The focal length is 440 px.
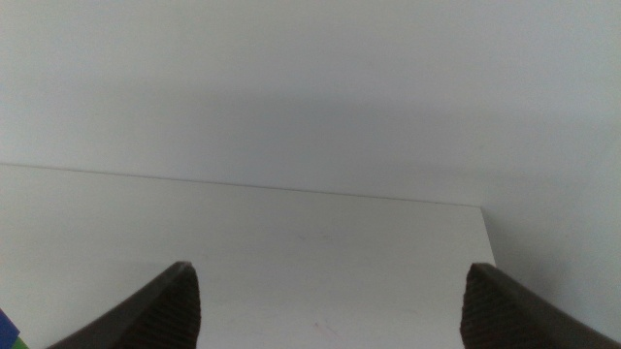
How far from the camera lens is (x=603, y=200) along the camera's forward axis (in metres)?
0.59

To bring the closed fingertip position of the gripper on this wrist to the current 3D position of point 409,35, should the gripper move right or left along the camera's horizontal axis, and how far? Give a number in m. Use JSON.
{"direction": "right", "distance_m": 0.117}

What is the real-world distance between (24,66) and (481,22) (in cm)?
58.5

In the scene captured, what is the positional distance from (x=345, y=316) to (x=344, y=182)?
211 millimetres

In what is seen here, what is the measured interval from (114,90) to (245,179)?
0.724 ft

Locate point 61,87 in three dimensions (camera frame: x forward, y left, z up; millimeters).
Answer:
(607, 334, 123)

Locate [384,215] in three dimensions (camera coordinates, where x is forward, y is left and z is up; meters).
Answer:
(0.646, -0.119, -0.058)

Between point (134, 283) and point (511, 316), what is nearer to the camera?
point (511, 316)

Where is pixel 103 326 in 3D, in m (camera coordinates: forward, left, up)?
(0.082, 0.037, -0.028)

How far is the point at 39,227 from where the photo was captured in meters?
0.61

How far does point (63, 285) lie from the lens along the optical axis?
1.775 feet

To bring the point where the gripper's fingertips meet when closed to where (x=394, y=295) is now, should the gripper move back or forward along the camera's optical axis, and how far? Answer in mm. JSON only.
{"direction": "forward", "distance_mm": 427}

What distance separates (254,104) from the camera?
59.2cm

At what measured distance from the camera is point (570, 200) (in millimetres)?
639

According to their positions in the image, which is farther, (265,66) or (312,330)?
(265,66)

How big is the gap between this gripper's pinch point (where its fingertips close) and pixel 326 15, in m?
0.45

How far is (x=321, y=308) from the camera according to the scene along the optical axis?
1.735 ft

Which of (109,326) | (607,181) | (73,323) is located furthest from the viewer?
(607,181)

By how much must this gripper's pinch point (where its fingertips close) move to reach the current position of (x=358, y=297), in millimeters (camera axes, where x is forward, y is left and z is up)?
(423, -60, -117)

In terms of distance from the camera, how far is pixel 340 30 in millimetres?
519

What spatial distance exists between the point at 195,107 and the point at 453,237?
0.40 m

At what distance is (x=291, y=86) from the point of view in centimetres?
57.1

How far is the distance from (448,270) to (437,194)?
0.13 meters

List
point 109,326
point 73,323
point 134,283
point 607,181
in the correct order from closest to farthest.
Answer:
point 109,326 < point 73,323 < point 134,283 < point 607,181

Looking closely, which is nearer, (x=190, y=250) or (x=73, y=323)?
(x=73, y=323)

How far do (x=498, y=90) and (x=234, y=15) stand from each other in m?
0.34

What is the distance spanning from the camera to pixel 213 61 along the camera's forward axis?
56.0cm
